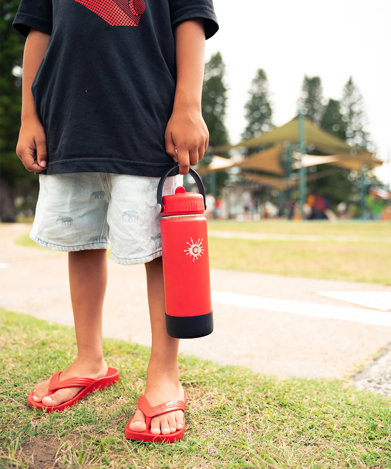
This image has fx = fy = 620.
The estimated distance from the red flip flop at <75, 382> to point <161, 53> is 595 millimeters.
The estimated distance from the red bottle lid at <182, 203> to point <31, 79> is 387 millimeters.
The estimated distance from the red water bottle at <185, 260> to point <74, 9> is 466 millimeters.
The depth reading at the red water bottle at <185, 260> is 995 millimeters.
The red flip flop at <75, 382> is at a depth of 1106 millimeters.
